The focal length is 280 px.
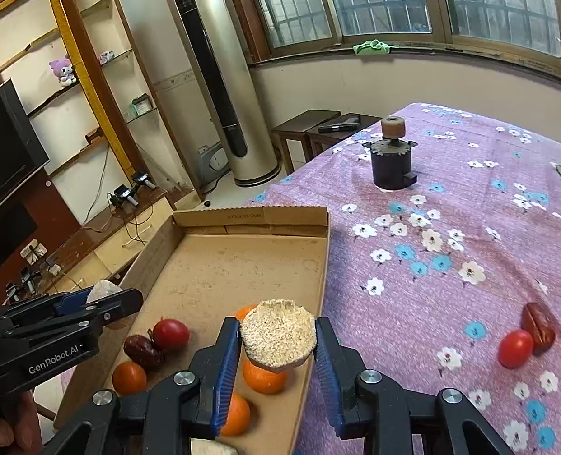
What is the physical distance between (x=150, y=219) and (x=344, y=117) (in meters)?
1.306

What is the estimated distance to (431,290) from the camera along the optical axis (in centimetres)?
22.4

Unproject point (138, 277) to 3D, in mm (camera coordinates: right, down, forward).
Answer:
(-160, 54, 282)

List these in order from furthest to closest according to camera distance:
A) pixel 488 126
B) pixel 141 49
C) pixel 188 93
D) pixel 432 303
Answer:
pixel 188 93 → pixel 141 49 → pixel 488 126 → pixel 432 303

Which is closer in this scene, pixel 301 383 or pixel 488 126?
pixel 301 383

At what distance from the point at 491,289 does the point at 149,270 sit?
1.199 feet

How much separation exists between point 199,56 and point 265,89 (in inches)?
22.61

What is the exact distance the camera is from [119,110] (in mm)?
1564

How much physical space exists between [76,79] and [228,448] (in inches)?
81.67

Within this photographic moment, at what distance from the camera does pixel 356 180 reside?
15.26 inches

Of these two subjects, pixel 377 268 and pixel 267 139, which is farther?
pixel 267 139

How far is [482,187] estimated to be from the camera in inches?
12.29

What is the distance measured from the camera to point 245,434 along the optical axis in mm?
160

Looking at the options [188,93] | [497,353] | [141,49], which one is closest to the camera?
[497,353]

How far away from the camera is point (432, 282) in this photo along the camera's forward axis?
0.756 feet

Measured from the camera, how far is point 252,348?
10.6 cm

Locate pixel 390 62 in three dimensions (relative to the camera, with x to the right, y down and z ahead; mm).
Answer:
(541, -837, 1133)

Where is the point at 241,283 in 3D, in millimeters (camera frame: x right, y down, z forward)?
(-39, 57, 277)

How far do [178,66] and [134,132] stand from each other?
0.599m

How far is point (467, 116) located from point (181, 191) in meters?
1.973

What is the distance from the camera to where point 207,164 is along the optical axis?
7.239 feet

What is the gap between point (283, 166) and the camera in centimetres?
217.5

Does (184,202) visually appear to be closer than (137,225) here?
No
